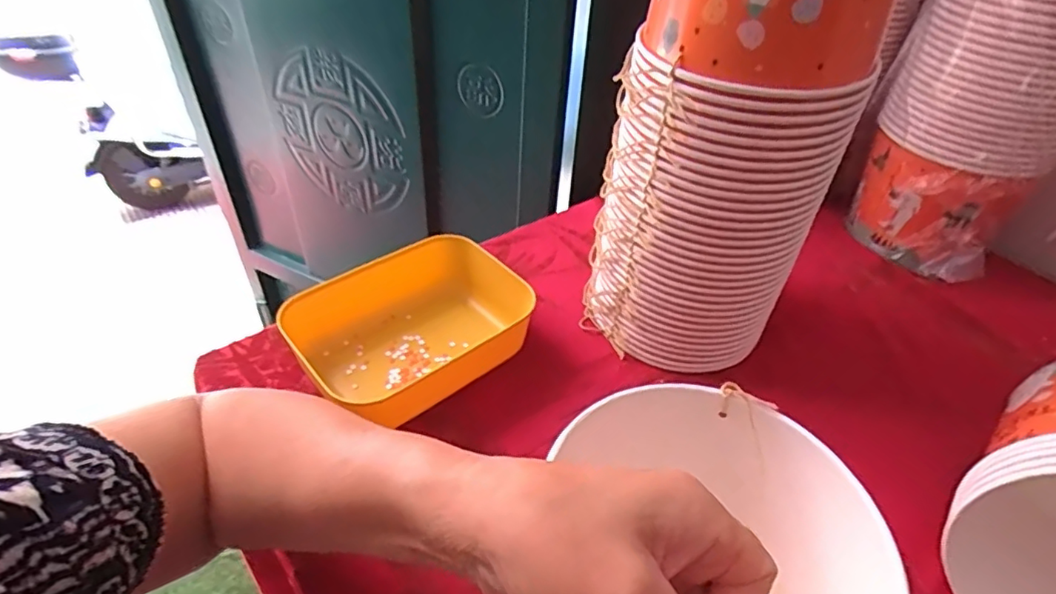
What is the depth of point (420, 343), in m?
0.465
